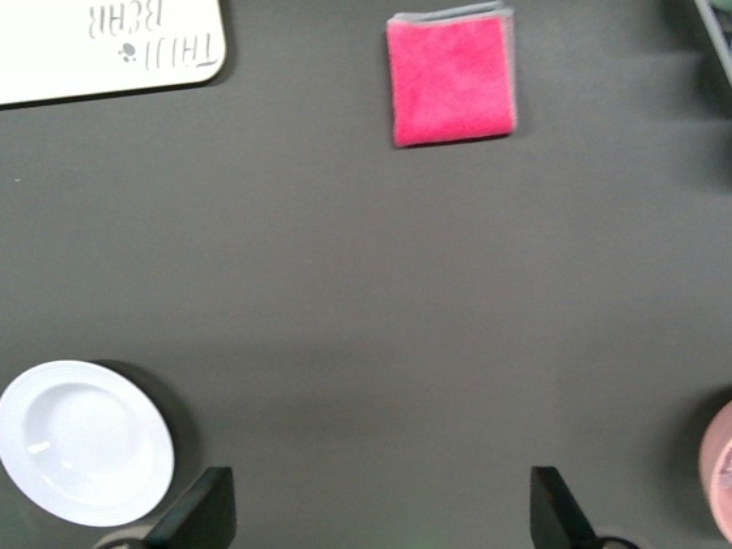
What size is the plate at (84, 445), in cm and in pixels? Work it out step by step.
True size ≈ 22.2 cm
Edges: (0, 401), (169, 485)
Size in pixels = √((169 - 0)² + (485 - 401)²) = 189 px
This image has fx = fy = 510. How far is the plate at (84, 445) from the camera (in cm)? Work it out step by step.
Distance from the camera = focal length · true size / size in pixels = 510 · 22.2 / 189 = 59.9 cm
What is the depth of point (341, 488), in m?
0.62
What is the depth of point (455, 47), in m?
0.48
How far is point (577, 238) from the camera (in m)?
0.53
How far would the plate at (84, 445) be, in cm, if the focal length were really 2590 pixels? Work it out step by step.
Distance from the camera = focal length · true size / size in pixels = 2590 · 22.2 / 189 = 304.2 cm
